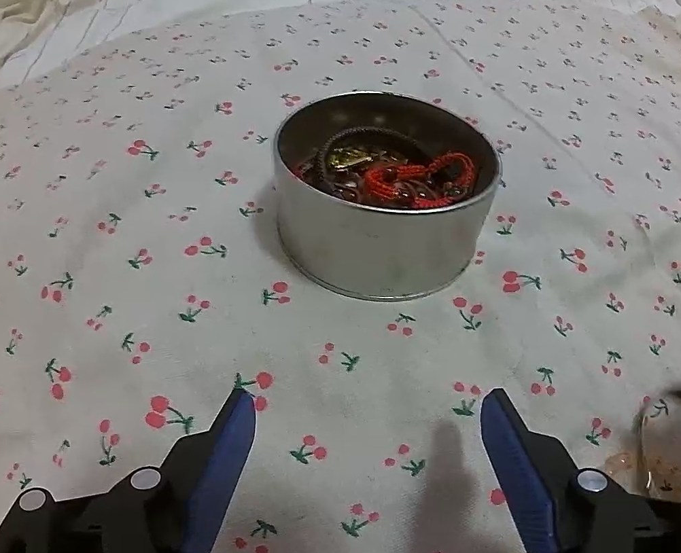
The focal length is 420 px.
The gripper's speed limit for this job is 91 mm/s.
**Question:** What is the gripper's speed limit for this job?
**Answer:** 91 mm/s

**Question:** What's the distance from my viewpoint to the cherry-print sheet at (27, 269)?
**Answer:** 0.170 meters

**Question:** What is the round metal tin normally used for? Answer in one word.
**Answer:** Storage

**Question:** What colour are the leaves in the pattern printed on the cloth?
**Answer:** The printed leaves are green.

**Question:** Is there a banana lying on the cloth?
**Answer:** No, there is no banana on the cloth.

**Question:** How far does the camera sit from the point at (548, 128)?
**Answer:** 0.246 meters

